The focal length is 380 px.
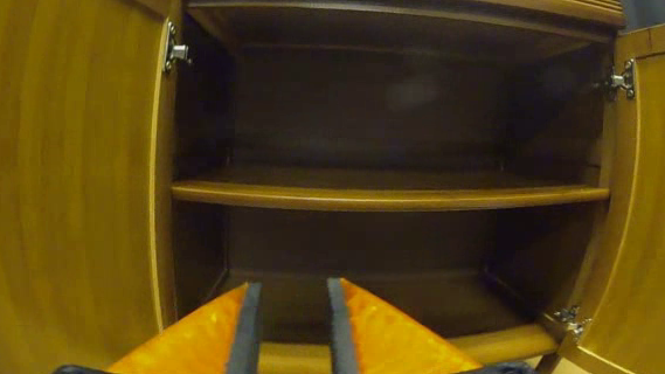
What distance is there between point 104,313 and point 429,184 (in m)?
0.409

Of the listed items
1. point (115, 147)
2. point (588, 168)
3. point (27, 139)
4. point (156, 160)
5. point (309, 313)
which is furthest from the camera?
point (309, 313)

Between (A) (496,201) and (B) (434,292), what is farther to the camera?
(B) (434,292)

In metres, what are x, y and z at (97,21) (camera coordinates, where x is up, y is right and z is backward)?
(0.127, -0.166, -0.201)

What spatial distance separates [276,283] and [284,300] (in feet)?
0.253

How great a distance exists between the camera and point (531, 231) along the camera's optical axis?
0.615 meters

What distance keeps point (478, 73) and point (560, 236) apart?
15.13 inches

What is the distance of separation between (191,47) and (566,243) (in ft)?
2.020

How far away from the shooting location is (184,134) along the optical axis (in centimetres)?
39.5

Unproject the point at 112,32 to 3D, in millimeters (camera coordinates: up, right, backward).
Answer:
(127, -166, -224)

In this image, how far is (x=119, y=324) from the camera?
0.914ft

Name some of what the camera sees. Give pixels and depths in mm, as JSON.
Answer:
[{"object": "double-door shoe cabinet", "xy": [396, 76], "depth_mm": 656}]

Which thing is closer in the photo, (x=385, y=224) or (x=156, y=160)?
(x=156, y=160)

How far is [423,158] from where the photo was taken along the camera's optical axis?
708 mm

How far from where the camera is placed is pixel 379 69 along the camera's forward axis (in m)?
0.648

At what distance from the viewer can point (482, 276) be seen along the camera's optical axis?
767 mm

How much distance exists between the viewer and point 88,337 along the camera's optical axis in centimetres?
22.9

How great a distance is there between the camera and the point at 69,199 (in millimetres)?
210
